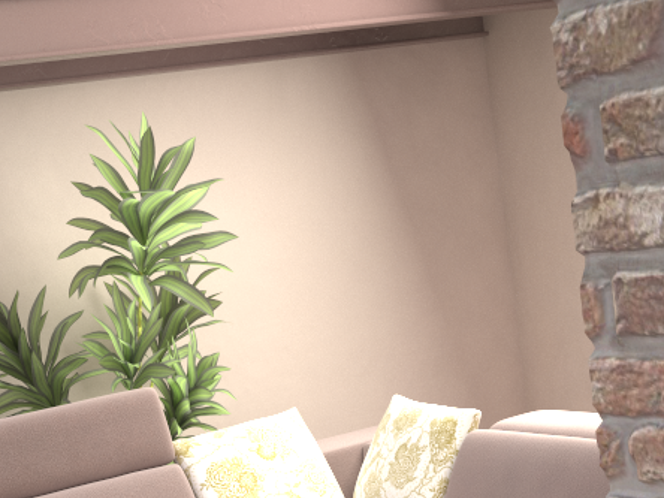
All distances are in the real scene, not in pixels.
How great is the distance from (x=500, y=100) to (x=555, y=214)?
0.59 m

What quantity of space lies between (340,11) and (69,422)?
182 centimetres

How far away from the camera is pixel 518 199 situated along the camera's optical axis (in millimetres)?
6259

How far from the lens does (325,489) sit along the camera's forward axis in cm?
451

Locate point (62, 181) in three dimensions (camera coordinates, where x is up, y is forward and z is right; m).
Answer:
(0.25, 5.30, -1.03)

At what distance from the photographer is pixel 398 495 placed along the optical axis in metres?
4.25

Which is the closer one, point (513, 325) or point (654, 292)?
point (654, 292)

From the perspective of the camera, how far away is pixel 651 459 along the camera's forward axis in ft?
4.30

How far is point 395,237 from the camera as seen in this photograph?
238 inches

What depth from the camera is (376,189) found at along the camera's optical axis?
6.02m

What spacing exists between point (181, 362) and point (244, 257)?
0.51 m

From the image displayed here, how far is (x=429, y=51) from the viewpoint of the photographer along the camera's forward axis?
619 cm

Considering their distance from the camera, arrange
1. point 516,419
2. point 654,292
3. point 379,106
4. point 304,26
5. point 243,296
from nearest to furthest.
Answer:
point 654,292 < point 516,419 < point 304,26 < point 243,296 < point 379,106

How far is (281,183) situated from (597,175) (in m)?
4.47

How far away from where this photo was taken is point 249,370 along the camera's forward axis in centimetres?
566

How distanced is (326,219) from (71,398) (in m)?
1.36

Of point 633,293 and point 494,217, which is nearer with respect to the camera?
point 633,293

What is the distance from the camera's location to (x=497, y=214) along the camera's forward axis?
249 inches

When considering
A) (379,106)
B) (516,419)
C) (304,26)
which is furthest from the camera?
(379,106)

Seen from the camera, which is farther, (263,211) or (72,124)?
(263,211)

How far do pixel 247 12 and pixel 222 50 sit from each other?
0.73 metres

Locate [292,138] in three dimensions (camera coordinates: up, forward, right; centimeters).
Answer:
(44, 582, -17)

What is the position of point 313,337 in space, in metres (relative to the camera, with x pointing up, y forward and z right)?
(-0.37, 5.82, -0.08)
